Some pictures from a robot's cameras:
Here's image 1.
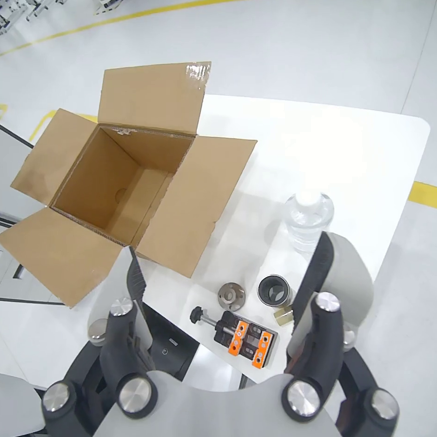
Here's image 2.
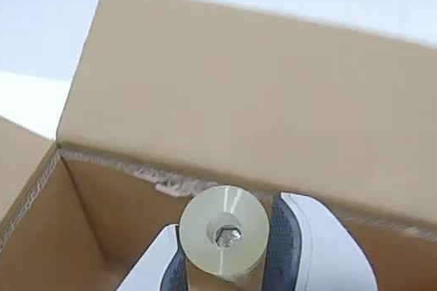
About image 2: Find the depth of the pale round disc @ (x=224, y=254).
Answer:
Roughly 0.121 m
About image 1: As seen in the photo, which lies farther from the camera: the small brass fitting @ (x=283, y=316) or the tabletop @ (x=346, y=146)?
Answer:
The tabletop
